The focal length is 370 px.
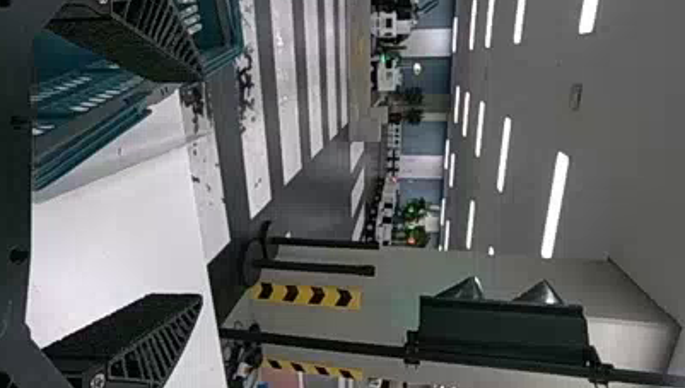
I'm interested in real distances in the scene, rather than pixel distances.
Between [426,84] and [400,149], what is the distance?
260.2 centimetres

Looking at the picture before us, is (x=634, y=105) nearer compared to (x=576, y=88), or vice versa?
(x=634, y=105)

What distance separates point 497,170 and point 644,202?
4.146 m

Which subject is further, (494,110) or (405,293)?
(494,110)

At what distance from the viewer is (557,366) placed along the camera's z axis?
1.555 metres

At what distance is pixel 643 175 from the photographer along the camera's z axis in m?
2.562

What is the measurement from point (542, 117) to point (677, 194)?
2.489 m

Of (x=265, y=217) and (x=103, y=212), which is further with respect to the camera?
(x=265, y=217)

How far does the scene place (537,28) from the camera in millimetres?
4798

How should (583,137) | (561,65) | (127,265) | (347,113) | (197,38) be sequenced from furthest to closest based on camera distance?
(347,113)
(561,65)
(583,137)
(127,265)
(197,38)

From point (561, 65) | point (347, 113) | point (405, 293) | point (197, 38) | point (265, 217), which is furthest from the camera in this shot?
point (347, 113)

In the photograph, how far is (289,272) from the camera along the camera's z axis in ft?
9.204

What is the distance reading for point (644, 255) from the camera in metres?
2.506

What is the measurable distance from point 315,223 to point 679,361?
130.98 inches

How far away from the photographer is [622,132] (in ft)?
9.255

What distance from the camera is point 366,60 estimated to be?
7093 millimetres

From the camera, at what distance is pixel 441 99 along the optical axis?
1363.5cm

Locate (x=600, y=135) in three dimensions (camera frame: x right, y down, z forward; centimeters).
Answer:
(220.3, -49.7, 313.6)

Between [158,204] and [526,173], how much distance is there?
5.329 m

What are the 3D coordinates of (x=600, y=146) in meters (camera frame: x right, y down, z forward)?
(2.198, -0.409, 3.130)

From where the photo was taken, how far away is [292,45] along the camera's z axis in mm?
3373

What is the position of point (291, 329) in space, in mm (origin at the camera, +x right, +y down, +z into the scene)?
(-372, 980, 2699)

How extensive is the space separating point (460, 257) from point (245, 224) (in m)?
1.718
